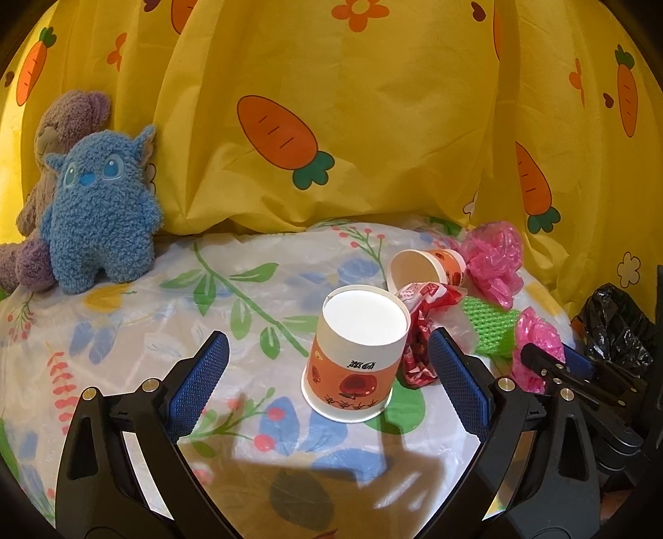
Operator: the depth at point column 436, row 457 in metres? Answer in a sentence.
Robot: The camera is 0.125 m from point column 436, row 457.
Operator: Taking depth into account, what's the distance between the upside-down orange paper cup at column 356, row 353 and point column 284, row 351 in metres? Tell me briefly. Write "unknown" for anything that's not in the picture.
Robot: Close to 0.097 m.
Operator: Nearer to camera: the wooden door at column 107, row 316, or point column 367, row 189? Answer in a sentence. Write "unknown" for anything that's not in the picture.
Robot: unknown
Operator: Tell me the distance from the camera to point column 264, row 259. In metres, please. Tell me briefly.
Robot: Somewhere near 0.286 m.
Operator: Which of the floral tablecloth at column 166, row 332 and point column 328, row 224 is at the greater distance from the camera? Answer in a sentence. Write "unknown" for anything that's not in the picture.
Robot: I'd go with point column 328, row 224.
